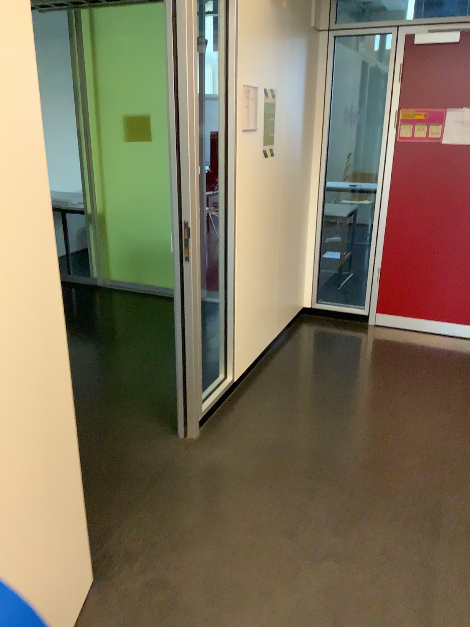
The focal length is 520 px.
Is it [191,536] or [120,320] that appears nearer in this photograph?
[191,536]

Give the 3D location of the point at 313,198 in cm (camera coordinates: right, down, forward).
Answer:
(62, -85, 407)

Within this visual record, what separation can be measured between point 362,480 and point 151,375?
153 centimetres

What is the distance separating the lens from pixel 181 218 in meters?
2.31

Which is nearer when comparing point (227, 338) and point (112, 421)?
point (112, 421)

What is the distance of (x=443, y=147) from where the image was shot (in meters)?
3.62

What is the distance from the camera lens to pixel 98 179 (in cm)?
488

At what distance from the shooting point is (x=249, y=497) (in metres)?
2.24

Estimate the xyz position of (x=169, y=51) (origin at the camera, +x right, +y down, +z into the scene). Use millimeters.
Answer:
(-264, -1036, 2111)

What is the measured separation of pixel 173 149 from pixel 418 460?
1834mm

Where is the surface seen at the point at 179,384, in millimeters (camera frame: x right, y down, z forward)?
(-278, 392, 2617)

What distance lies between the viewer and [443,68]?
11.5ft

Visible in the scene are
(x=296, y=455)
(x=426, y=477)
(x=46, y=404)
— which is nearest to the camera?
(x=46, y=404)

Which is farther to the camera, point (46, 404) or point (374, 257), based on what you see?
point (374, 257)

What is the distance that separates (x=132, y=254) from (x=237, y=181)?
2454mm

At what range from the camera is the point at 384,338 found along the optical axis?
3939 mm

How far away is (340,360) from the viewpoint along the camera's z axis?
3.56 metres

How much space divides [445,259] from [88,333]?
9.07 feet

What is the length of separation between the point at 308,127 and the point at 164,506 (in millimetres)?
2917

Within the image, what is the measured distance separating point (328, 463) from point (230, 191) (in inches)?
56.5

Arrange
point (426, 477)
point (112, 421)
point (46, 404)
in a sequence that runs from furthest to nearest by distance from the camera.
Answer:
point (112, 421) > point (426, 477) > point (46, 404)

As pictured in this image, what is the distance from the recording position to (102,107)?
15.2 feet

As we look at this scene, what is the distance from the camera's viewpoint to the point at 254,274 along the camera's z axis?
10.5ft
